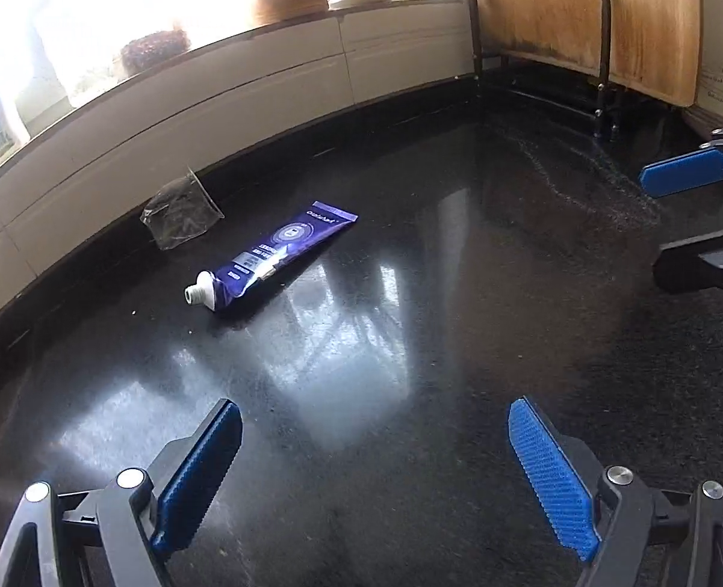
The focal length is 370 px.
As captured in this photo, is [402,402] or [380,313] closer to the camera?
[402,402]

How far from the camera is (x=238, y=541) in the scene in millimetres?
150

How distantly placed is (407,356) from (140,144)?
344 millimetres

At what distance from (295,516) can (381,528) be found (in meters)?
0.043

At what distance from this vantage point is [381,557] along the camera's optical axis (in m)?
0.138

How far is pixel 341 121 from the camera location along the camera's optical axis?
429 millimetres

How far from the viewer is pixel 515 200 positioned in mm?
306

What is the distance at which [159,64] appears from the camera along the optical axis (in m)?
0.287

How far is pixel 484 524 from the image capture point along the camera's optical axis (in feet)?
0.457

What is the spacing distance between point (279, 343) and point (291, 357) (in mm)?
16

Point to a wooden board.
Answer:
[581,3]

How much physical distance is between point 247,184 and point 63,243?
0.233 m

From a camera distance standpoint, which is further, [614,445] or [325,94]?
[325,94]

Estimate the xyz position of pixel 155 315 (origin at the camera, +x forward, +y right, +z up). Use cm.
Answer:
(28.1, -17.7, -1.8)

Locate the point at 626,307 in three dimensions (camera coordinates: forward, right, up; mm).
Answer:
(205, 181, -9)

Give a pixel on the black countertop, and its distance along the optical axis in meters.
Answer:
(429, 364), 0.208 meters

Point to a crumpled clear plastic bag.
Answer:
(180, 212)

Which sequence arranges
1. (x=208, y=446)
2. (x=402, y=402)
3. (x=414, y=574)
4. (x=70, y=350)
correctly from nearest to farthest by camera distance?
(x=208, y=446) < (x=414, y=574) < (x=402, y=402) < (x=70, y=350)

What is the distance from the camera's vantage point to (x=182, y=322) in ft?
0.885

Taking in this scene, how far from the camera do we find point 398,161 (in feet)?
1.276

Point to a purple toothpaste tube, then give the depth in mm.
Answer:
(273, 263), 277 mm
